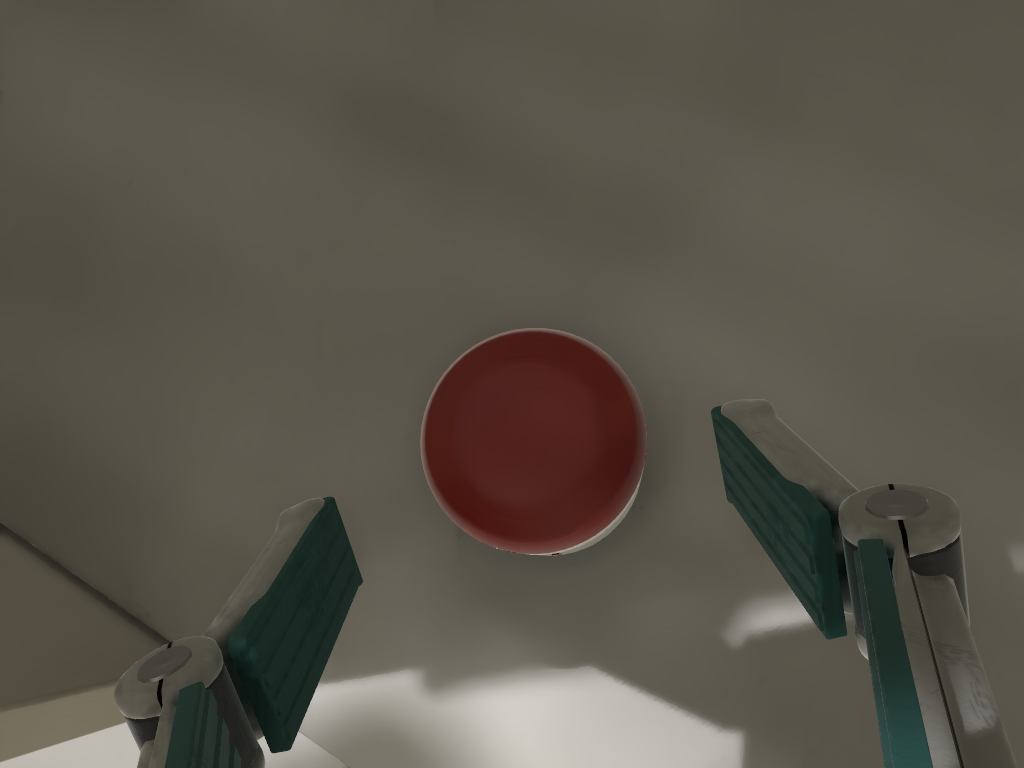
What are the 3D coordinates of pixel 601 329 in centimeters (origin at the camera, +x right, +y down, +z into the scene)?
(3.1, -1.9, 26.3)

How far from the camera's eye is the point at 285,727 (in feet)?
0.440

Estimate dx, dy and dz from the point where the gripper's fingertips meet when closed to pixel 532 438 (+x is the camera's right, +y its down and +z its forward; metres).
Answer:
(0.001, -0.017, 0.025)

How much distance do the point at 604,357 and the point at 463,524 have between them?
58mm

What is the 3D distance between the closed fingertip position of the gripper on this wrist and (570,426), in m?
0.034

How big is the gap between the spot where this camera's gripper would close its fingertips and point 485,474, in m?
0.028

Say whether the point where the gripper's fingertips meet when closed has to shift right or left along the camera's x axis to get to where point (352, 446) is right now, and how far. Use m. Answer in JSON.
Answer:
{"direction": "left", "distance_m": 0.061}

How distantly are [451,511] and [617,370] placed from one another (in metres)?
0.058

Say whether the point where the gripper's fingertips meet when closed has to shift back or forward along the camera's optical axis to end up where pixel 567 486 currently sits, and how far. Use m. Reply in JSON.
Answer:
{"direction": "forward", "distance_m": 0.021}

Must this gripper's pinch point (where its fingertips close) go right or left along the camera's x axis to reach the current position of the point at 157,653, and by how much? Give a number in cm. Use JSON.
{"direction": "left", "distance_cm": 6.5}

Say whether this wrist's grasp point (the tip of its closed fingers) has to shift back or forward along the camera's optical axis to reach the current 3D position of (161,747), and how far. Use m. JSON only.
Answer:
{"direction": "back", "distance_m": 0.063}

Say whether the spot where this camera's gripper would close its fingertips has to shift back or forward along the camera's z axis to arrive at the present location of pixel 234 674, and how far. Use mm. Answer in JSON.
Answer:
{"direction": "back", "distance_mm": 33}

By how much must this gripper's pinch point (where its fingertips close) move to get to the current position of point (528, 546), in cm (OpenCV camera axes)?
(0.0, 1.0, 2.5)

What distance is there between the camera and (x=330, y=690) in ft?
0.813

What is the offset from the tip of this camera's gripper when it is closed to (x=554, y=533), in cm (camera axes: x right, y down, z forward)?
(0.6, 0.7, 2.2)

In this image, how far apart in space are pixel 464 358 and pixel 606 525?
0.192ft

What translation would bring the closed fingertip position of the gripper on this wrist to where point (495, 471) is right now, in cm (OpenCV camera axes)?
(-0.9, -0.9, 2.5)

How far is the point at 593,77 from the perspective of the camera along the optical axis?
0.286 metres

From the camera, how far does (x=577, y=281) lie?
0.881 ft

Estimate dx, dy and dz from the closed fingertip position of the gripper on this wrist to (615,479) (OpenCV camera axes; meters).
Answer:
(0.022, -0.007, 0.023)
